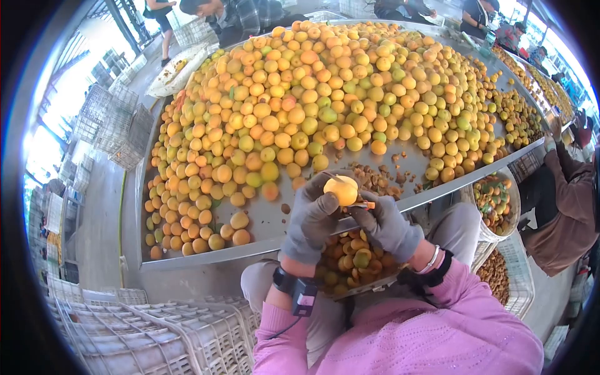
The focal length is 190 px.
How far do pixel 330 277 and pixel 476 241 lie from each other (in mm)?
440

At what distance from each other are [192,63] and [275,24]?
0.578 m

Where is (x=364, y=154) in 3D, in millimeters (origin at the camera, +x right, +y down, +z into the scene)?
(135, -94, 511)

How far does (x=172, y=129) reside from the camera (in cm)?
52.9

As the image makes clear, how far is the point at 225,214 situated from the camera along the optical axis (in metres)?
0.473

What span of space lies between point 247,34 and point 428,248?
1.234 meters

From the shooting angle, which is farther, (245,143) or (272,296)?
(245,143)

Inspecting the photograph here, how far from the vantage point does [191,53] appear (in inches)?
28.25

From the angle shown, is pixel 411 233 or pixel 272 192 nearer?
pixel 411 233

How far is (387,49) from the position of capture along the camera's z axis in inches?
16.28

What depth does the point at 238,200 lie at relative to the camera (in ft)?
1.477

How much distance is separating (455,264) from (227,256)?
473 millimetres

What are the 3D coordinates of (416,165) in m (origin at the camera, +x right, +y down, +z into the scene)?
(0.289, -0.068, 0.492)

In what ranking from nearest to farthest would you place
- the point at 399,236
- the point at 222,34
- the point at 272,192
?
the point at 399,236
the point at 272,192
the point at 222,34

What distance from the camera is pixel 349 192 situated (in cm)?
25.2

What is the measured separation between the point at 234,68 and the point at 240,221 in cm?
43.0

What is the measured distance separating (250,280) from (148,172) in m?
0.572

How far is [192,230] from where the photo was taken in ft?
1.396

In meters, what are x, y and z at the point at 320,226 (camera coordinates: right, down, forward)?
(0.007, 0.055, 0.281)

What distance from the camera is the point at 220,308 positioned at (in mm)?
498

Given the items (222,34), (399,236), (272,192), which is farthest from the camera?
(222,34)

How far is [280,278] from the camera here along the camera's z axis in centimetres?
28.3

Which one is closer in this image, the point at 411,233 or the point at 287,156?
the point at 411,233
